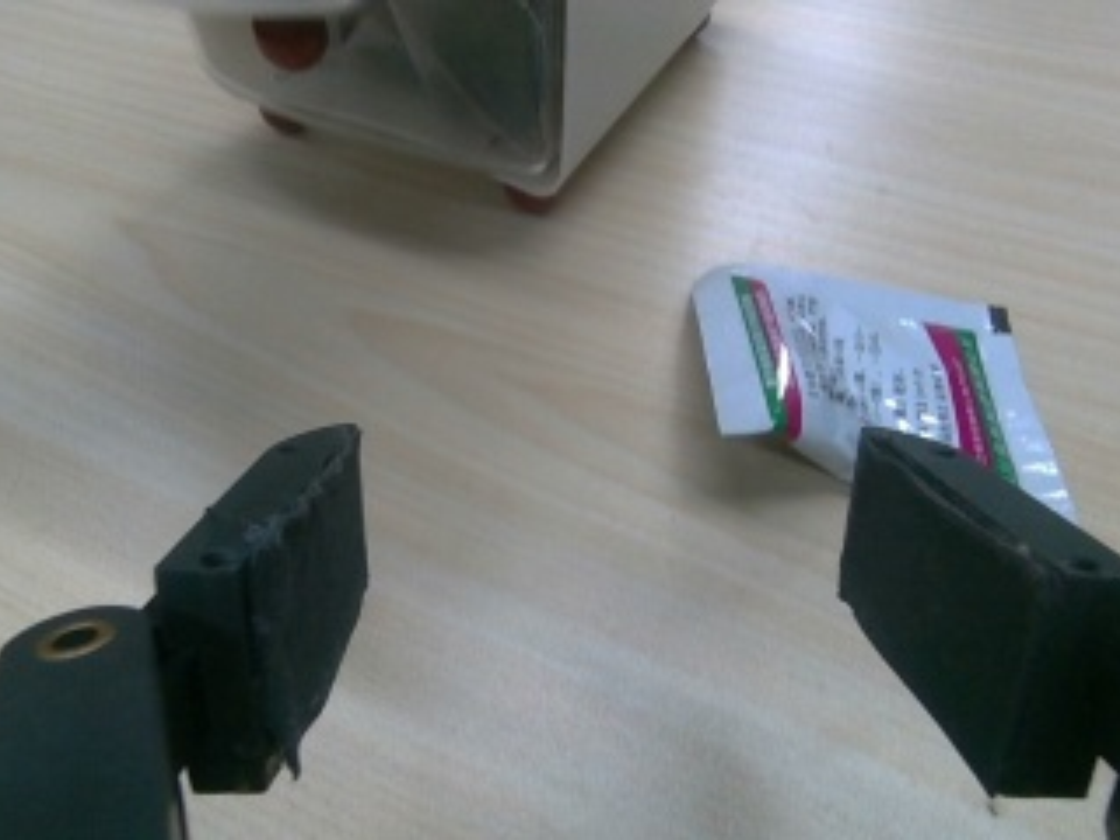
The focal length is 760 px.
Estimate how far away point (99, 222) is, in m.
0.223
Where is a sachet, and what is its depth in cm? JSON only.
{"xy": [869, 376], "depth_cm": 17.2}
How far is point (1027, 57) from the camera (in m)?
0.281
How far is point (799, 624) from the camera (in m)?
0.147
